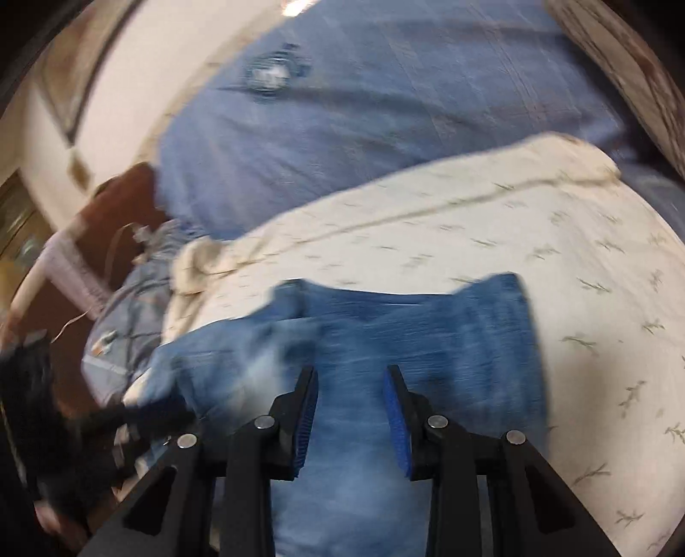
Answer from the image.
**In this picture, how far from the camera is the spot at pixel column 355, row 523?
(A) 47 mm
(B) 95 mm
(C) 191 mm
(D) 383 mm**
B

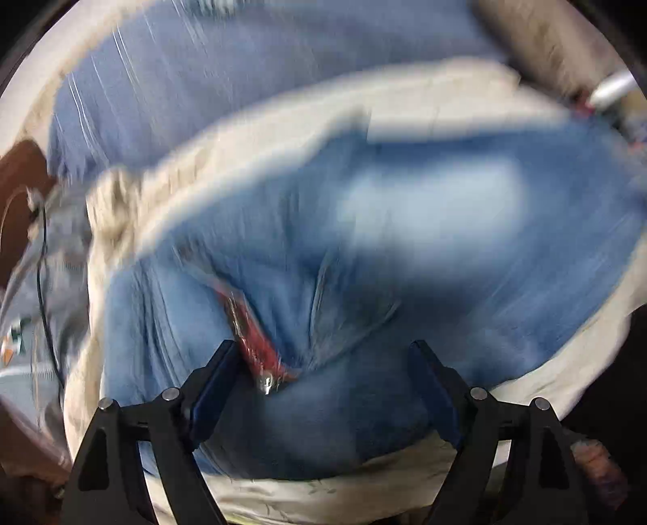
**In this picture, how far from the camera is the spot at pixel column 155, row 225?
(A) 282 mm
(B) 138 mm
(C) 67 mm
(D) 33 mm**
A

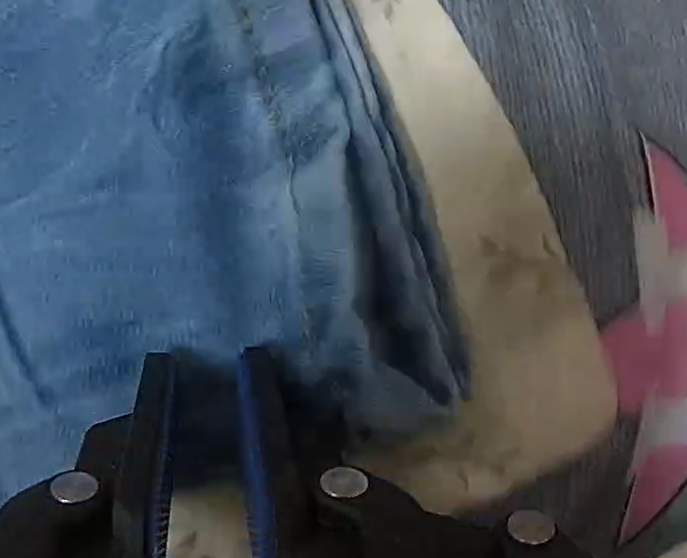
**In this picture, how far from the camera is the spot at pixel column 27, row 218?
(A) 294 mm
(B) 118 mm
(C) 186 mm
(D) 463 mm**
B

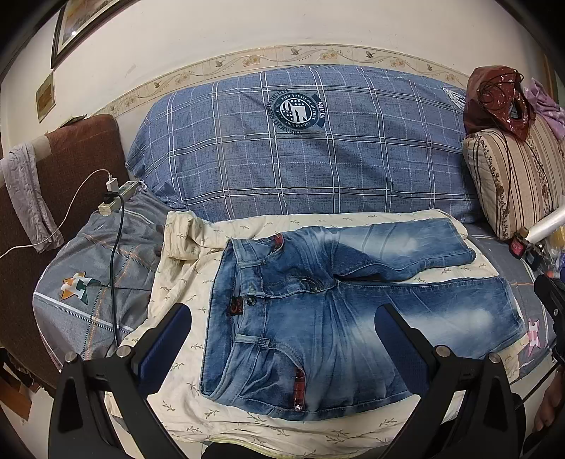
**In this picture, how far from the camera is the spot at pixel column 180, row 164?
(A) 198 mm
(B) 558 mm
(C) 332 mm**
B

